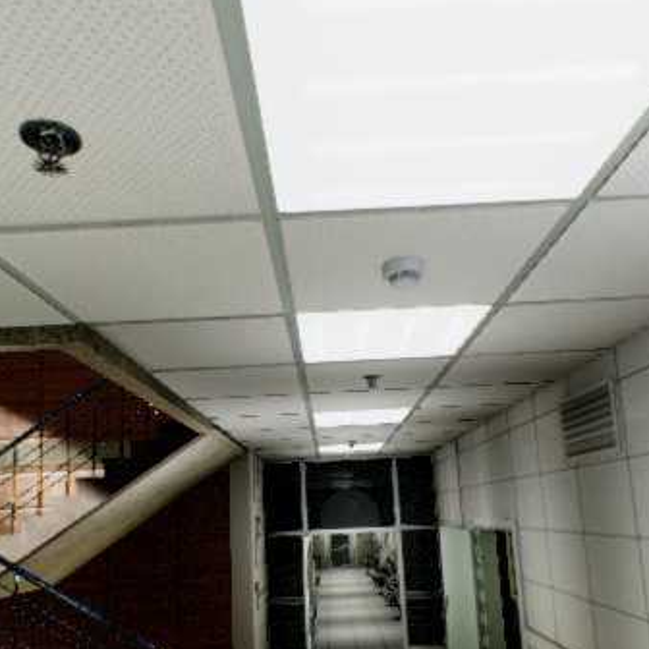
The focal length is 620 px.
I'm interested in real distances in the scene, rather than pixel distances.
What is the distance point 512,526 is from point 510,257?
439 centimetres

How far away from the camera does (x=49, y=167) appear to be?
1574 millimetres

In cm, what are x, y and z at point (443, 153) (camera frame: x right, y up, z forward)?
(32, 45, 176)

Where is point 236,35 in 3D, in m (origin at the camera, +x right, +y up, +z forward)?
(-0.18, 0.57, 1.35)

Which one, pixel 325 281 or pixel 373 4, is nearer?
pixel 373 4

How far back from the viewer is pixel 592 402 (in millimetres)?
4218

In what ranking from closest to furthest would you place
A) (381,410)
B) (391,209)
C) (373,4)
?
(373,4)
(391,209)
(381,410)

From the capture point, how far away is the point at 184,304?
9.18 ft

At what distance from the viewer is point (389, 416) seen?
6.29 m

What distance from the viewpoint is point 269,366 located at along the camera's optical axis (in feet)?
13.1

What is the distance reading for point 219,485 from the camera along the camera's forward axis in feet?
28.1

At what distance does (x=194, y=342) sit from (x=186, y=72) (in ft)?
6.95

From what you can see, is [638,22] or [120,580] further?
[120,580]

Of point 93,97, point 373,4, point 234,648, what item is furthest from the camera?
point 234,648

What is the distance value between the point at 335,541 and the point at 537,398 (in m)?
21.8

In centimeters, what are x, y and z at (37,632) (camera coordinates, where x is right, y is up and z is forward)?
(-395, -426, 799)

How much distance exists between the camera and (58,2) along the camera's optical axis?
1.23m

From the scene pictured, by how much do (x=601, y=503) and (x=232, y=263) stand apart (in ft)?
10.4

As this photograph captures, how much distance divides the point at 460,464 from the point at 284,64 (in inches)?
306

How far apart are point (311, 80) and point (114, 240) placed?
1015mm

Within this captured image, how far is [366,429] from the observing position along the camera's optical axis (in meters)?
7.23

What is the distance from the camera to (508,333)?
351cm

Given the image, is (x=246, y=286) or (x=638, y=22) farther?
(x=246, y=286)
